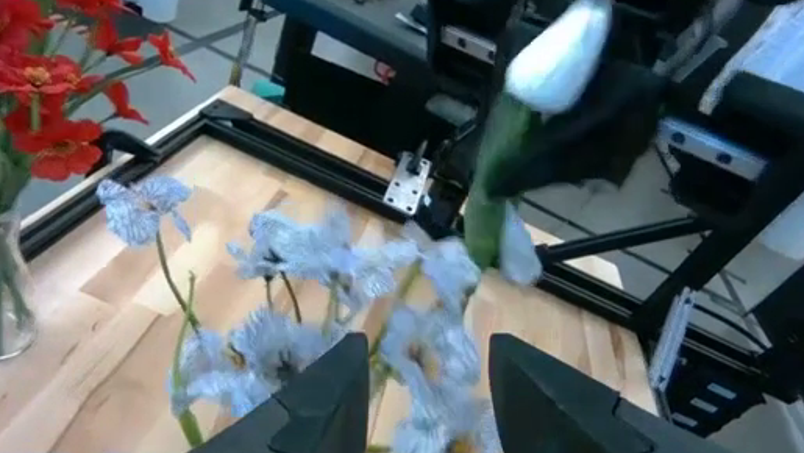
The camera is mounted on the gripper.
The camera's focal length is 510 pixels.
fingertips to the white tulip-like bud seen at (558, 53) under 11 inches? Yes
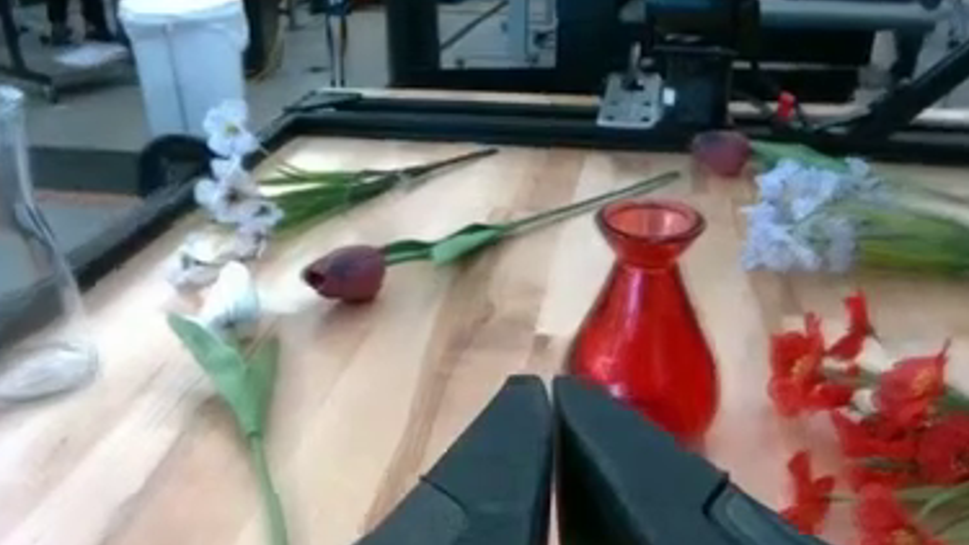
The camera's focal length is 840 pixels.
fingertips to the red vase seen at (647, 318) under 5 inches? No
